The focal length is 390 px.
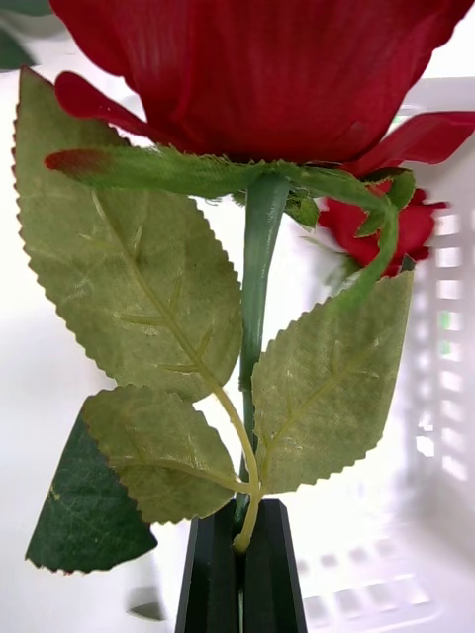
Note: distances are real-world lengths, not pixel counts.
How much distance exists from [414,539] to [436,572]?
3.2 cm

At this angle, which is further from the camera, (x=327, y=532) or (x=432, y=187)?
(x=327, y=532)

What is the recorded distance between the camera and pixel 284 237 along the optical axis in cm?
30.3

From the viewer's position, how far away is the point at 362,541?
1.077 feet

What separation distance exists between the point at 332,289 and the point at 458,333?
10.0cm

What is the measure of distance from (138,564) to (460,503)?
0.893 feet

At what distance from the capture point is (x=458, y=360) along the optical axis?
0.296 meters

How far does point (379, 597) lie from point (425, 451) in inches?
4.73

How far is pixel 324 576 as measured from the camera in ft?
0.988

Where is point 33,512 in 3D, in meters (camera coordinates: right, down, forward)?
(-0.161, 0.158, 0.312)

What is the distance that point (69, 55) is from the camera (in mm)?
279

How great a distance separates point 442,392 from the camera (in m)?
0.316

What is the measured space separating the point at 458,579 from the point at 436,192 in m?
0.290

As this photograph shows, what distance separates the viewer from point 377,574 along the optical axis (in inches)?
11.72

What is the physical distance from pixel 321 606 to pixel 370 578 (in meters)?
0.046

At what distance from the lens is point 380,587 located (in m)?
0.287

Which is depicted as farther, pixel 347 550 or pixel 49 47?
pixel 347 550

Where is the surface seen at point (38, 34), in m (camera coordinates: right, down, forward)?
(-0.138, -0.202, 0.273)

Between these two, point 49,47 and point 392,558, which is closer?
point 49,47

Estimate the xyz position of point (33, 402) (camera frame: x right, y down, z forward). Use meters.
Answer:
(-0.156, 0.066, 0.302)

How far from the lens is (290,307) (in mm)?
308
